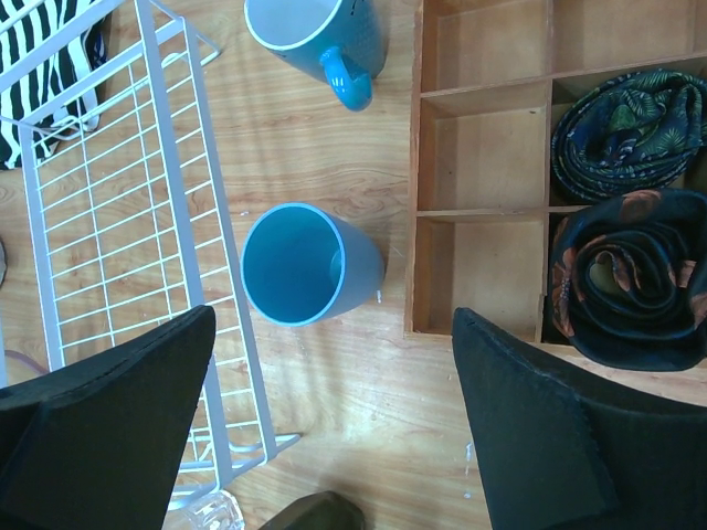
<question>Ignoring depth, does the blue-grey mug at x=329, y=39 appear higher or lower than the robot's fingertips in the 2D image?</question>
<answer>Higher</answer>
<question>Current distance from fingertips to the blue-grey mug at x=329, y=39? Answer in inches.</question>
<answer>8.4</answer>
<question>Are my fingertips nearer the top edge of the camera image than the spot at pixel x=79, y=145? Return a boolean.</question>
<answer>False</answer>
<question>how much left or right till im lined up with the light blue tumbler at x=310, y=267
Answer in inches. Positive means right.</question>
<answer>-1.0</answer>
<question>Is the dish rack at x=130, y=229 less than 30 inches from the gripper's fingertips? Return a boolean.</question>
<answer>True</answer>
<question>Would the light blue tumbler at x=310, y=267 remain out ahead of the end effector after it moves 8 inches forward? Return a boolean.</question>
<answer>False</answer>
